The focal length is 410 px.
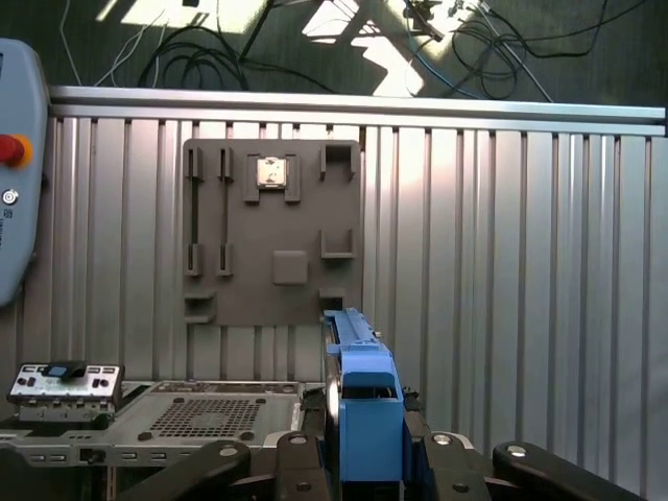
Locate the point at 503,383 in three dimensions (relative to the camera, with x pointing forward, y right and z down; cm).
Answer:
(49.5, 20.5, 15.4)

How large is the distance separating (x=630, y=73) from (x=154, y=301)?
5.286 ft

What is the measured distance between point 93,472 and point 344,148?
1.504 feet

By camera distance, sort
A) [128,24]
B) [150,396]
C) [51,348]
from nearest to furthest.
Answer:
[150,396] → [51,348] → [128,24]

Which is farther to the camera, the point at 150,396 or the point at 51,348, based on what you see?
the point at 51,348

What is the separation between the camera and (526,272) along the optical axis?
498 millimetres

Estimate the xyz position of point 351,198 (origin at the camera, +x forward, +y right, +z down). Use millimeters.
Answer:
(484, 20, -66)

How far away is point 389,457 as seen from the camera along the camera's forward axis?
0.429 feet

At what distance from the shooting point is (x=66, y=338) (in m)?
0.48

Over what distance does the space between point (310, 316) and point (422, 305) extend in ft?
0.44

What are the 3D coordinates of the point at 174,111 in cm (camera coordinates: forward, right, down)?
(48.4, -18.8, -17.0)

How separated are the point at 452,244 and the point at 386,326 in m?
0.12

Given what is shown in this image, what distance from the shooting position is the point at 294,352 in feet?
1.60

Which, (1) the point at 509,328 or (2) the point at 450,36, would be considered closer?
(1) the point at 509,328

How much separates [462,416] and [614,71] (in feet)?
4.59

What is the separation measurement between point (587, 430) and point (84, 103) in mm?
724

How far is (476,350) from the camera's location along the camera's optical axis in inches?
19.47

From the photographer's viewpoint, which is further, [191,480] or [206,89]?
[206,89]

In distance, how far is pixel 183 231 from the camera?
1.542 feet

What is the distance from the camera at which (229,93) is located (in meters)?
0.49

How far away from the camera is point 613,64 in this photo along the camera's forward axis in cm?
134.6

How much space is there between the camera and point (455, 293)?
495 mm

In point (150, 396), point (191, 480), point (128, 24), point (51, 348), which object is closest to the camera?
point (191, 480)
